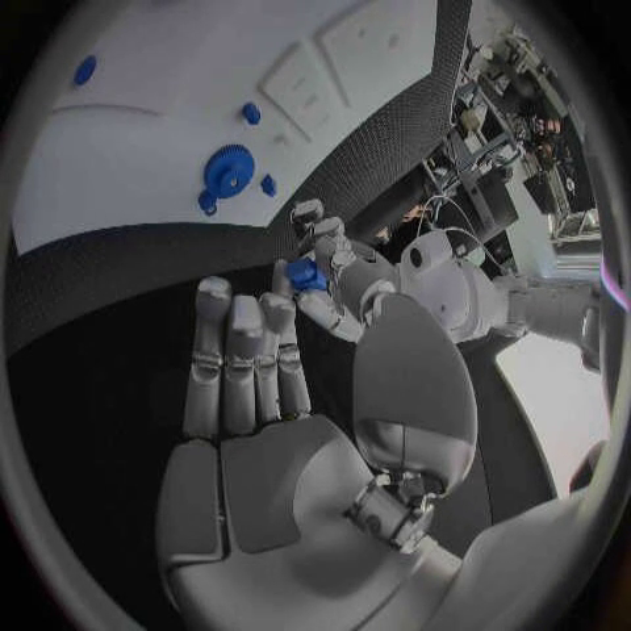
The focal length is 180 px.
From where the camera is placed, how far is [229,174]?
0.513 feet

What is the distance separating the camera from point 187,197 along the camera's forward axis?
162mm

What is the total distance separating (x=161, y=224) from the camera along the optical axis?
16.4cm

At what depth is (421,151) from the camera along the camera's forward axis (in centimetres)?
38.4

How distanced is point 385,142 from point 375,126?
7.6cm

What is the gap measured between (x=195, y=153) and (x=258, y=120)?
6.8 cm

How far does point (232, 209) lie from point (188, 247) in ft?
0.289

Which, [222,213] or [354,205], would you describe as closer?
[222,213]

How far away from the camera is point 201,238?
24.5 cm

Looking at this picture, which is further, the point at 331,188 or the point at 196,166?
the point at 331,188

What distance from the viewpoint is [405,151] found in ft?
1.167

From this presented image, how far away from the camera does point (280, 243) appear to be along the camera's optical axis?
464 mm

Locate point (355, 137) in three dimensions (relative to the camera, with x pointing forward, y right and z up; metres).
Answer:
(0.241, 0.077, 0.244)

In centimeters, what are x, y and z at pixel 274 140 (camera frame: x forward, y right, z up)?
(17.3, -4.4, 17.0)

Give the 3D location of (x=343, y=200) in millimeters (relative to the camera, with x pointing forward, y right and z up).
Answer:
(450, 93, 255)

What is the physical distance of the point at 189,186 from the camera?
153 mm

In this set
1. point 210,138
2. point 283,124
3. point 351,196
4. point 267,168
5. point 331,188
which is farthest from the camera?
point 351,196

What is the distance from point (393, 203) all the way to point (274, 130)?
1210 millimetres

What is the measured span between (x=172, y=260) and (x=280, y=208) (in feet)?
0.686

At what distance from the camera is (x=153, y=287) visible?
0.786 feet

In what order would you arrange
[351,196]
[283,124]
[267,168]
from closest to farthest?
[283,124]
[267,168]
[351,196]

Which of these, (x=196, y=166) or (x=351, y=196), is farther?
(x=351, y=196)
